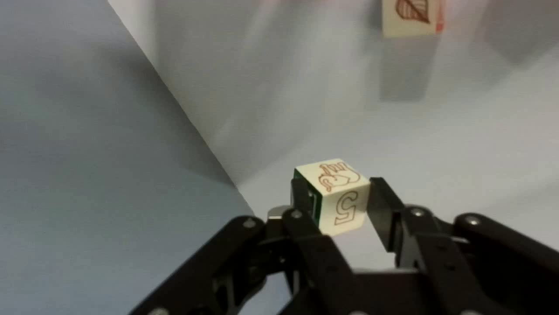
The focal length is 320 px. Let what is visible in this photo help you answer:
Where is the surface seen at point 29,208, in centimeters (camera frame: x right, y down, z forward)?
(-16.7, 3.2, 21.3)

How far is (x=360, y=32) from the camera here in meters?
0.24

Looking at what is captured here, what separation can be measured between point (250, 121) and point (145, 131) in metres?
0.10

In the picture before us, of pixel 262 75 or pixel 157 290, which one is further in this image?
pixel 262 75

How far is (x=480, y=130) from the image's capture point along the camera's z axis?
0.22 m

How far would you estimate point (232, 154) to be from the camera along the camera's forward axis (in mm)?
364

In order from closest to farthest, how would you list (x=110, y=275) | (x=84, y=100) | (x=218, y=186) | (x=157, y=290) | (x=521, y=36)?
(x=157, y=290)
(x=521, y=36)
(x=110, y=275)
(x=84, y=100)
(x=218, y=186)

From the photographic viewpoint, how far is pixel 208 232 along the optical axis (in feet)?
0.99

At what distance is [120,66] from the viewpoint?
1.097 feet

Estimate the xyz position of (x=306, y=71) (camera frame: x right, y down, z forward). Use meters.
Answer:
(0.021, -0.077, 0.278)

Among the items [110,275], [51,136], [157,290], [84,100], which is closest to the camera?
[157,290]

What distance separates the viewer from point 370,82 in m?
0.25

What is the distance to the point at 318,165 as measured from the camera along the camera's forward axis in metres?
0.17

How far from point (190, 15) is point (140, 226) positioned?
213 millimetres

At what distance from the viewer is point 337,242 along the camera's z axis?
327 mm

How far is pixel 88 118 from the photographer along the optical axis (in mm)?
278

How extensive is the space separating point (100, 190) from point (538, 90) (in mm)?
310

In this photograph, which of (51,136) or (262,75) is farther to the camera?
(262,75)

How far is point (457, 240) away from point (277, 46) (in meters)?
0.22

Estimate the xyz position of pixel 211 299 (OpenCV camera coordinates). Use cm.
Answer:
(-1.9, 3.8, 8.6)

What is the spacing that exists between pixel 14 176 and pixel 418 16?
0.28 metres

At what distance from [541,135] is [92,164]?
0.32m

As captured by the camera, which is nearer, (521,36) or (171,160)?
(521,36)
